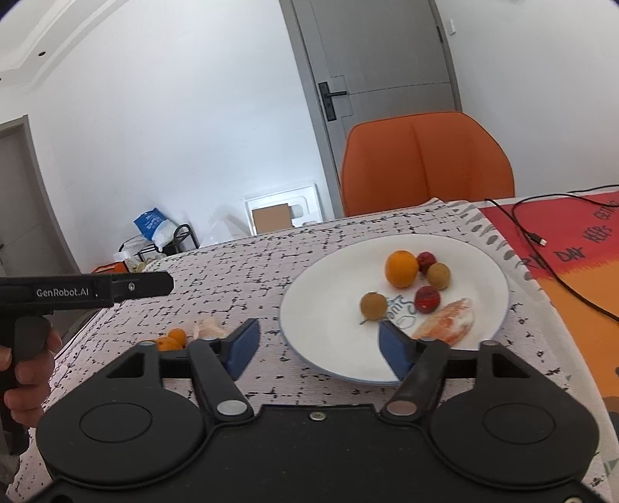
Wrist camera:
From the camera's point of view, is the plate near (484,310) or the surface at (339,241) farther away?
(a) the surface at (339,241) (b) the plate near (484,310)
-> a
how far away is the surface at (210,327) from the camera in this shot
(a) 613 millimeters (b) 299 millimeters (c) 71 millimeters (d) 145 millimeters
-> b
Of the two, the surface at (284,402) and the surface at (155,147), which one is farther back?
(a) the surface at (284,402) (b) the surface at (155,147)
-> b
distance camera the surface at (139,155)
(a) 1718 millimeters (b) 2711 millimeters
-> a
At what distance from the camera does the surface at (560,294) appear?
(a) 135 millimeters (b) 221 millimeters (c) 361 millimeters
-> b
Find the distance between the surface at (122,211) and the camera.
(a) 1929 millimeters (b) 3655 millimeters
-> a
